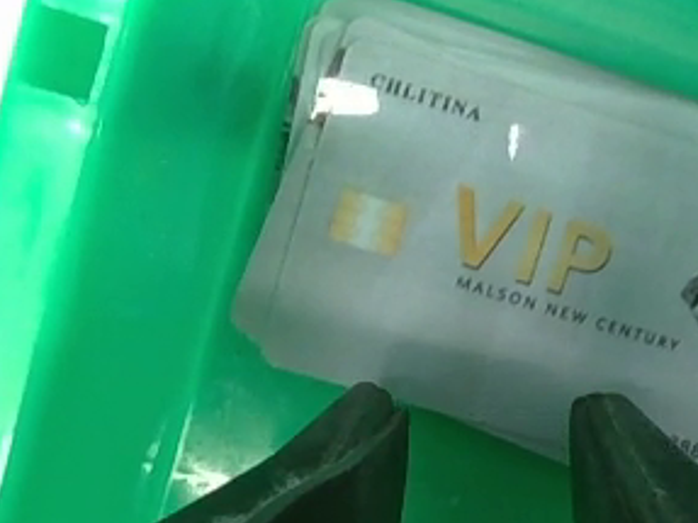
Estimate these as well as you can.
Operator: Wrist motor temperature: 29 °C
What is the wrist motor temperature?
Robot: The wrist motor temperature is 29 °C.
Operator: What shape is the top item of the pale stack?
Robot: It is a flat rectangle with rounded corners.
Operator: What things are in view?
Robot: A stack of cards, a green bin and two dark gripper fingers.
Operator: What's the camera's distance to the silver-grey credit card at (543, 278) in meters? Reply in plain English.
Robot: 0.149 m from the camera.
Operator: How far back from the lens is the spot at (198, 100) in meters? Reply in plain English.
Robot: Depth: 0.123 m.
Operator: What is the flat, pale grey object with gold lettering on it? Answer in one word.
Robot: Card
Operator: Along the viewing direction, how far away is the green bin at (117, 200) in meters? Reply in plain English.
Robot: Around 0.109 m.
